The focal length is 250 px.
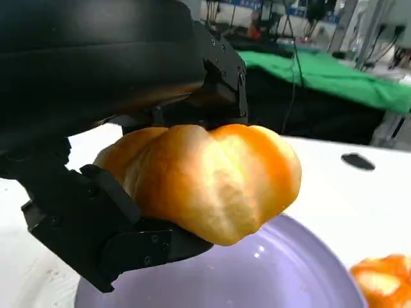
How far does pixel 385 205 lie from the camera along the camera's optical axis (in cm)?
35.0

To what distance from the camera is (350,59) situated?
51.68 inches

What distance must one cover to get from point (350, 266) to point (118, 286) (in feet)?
0.69

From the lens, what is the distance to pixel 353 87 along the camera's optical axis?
2.272 ft

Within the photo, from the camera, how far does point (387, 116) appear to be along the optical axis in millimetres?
712

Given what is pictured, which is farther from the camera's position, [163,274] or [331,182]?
[331,182]

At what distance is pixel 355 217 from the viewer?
31.4 centimetres

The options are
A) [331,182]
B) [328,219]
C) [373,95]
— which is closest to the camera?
[328,219]

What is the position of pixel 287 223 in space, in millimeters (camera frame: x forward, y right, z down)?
(245, 77, 67)

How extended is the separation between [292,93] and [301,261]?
56.2 centimetres

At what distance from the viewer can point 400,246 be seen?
0.916 ft

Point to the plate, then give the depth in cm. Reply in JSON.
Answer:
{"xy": [276, 277], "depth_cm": 21.2}

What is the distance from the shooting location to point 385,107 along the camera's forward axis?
0.69m

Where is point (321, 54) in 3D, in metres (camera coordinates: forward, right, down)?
(1.186, 0.531, -0.479)

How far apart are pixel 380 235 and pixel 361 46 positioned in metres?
1.20

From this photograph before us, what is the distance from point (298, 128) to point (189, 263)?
0.61 m

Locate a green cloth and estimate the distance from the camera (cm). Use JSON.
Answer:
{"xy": [334, 79], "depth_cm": 71.0}

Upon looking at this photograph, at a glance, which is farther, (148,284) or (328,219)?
(328,219)

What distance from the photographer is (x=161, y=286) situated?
0.20 meters
